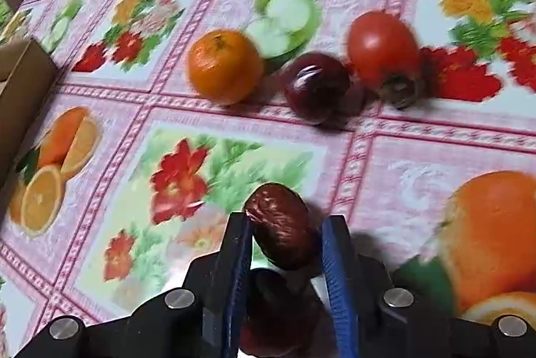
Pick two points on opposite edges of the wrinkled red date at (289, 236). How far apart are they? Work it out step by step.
Actual span ≈ 3.1 cm
Opposite edges: (260, 185), (306, 266)
Apparent span = √((306 − 260)² + (266 − 185)²) = 93 px
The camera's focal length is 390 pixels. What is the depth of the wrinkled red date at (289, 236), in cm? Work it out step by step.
Depth = focal length × actual span ÷ apparent span = 390 × 3.1 ÷ 93 = 13.0 cm
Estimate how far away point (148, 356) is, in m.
0.060
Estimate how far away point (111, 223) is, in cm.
17.0
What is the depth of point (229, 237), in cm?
10.4
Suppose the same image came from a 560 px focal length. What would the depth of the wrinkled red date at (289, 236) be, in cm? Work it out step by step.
Depth = focal length × actual span ÷ apparent span = 560 × 3.1 ÷ 93 = 18.7 cm
